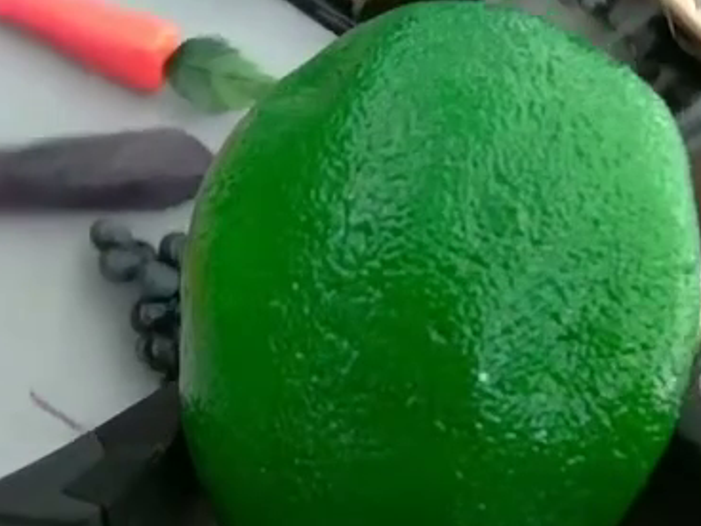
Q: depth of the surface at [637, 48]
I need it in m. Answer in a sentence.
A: From where the picture was taken, the surface at [637, 48] is about 3.123 meters away.
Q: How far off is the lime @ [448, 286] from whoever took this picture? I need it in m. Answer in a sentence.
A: Seen from the camera, the lime @ [448, 286] lies at a depth of 0.063 meters.
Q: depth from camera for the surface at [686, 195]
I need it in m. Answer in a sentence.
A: The surface at [686, 195] is at a depth of 0.072 meters.
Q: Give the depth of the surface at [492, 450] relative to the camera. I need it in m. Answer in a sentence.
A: The photo places the surface at [492, 450] at a depth of 0.063 meters.
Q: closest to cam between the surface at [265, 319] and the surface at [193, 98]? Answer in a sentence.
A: Between the surface at [265, 319] and the surface at [193, 98], the one that comes first in depth is the surface at [265, 319].
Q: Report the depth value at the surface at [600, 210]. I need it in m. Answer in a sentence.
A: In camera coordinates, the surface at [600, 210] has a depth of 0.066 meters.
